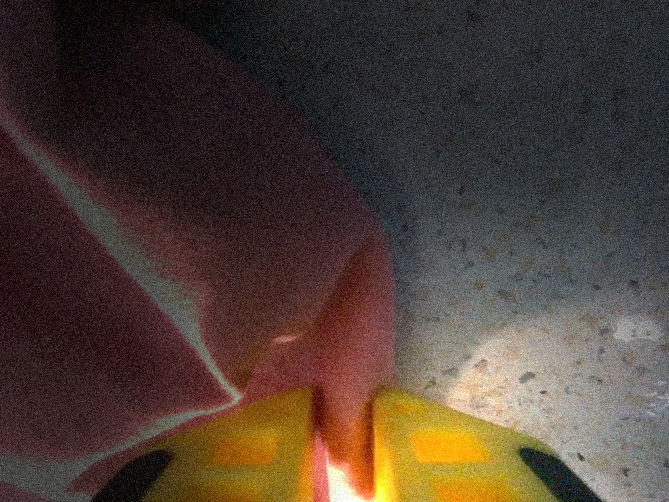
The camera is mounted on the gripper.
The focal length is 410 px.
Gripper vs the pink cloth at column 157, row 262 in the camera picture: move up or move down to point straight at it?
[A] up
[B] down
[A] up
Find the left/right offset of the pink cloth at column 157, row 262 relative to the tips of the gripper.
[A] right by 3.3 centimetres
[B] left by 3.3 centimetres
[B] left by 3.3 centimetres
